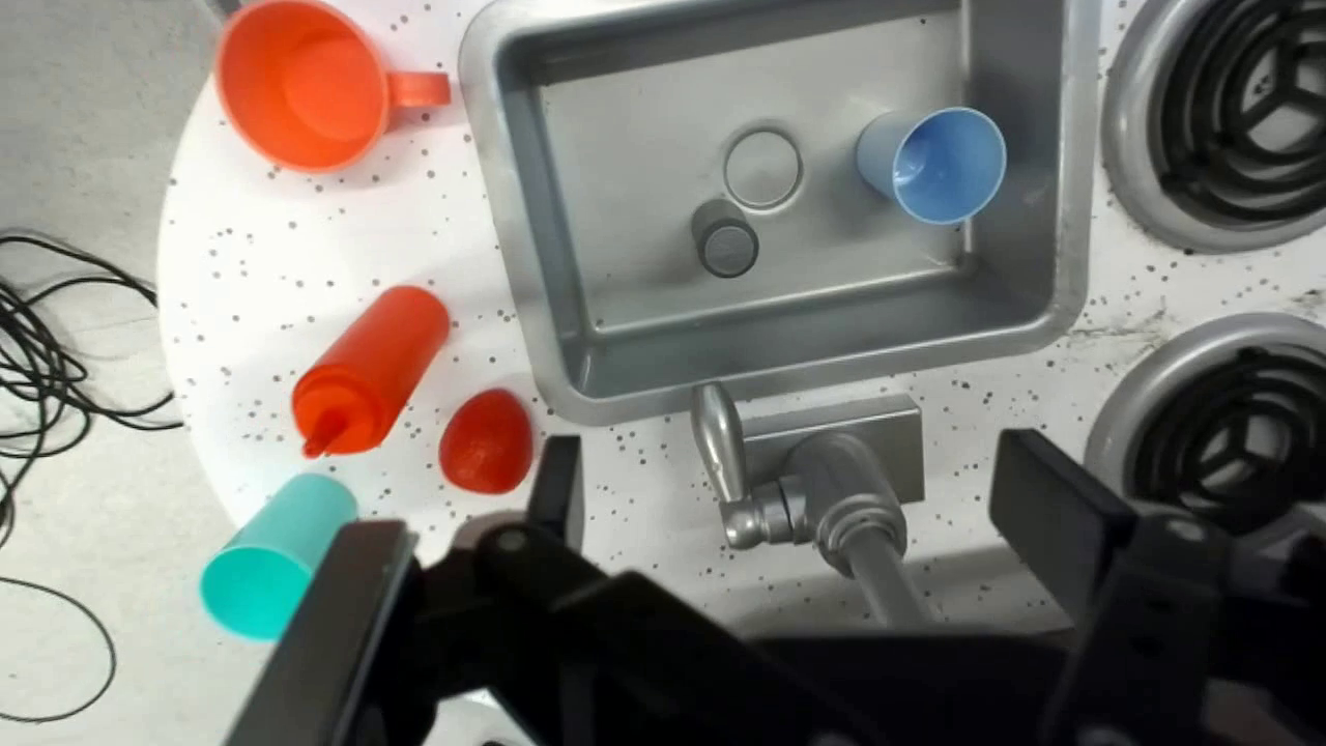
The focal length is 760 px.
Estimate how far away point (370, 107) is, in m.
0.300
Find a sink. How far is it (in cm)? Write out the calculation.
Pixel: (627, 136)
Edge pixels: (493, 212), (1089, 212)
Size in the image = 1089 - 493 = 596 px
Real size: about 24.9 cm
Distance from the camera = focal length * real size / size in the image = 760 * 24.9 / 596 = 31.8 cm
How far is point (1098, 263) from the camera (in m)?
0.325
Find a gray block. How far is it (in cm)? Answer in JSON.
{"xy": [726, 240], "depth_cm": 36.1}
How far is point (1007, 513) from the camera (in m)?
0.157
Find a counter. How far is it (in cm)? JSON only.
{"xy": [404, 237], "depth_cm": 32.7}
